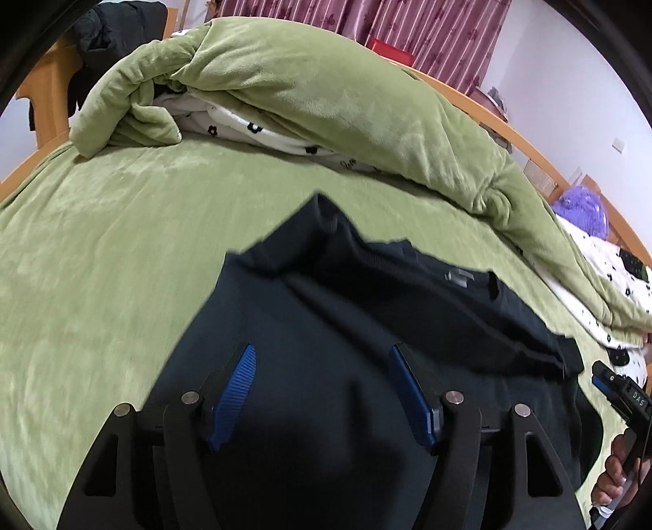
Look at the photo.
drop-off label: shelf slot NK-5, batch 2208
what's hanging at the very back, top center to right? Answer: It's a purple-pink patterned curtain.
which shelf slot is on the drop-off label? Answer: Slot NK-5
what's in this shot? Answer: A gripper with blue pads is held over a dark garment on a bed with green bedding, with a patterned curtain behind and someone's hand at the right edge.
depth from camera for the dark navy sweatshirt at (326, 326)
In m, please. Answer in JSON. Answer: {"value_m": 0.180}
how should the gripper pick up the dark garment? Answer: Pinch a raised fold of the fabric and lift slowly so it doesn't drag the bedding along.
